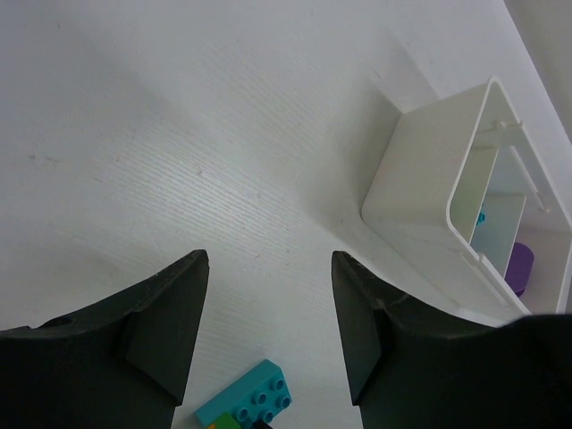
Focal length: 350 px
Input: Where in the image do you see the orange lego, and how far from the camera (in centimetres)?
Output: I can't tell, because I don't see any orange lego.
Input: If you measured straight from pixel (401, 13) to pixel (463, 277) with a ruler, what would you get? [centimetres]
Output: 27.0 centimeters.
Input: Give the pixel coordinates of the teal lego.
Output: (248, 401)
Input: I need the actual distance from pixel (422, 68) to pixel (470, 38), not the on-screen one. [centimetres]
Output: 12.2 centimeters.
